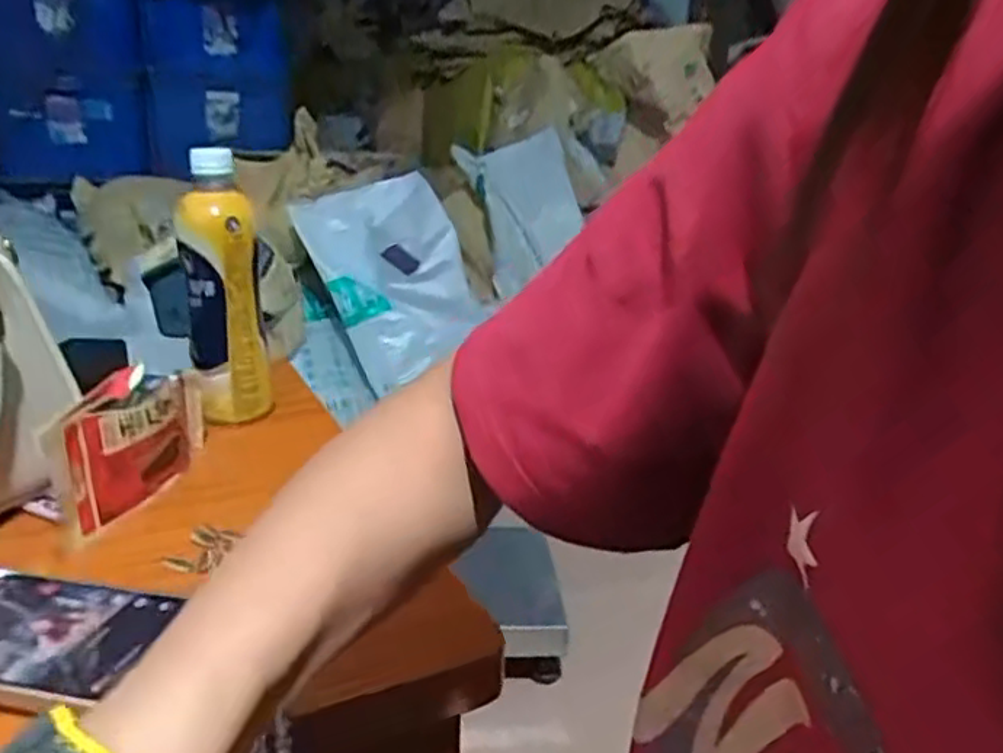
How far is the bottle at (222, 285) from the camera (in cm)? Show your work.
Opposite edges: (205, 146), (239, 423)
True span ≈ 22.6 cm
Span in the image = √((239 − 205)² + (423 − 146)²) = 279 px
Focal length ≈ 810 px
Distance from the camera = focal length × true span ÷ span in the image = 810 × 22.6 ÷ 279 = 65.6 cm
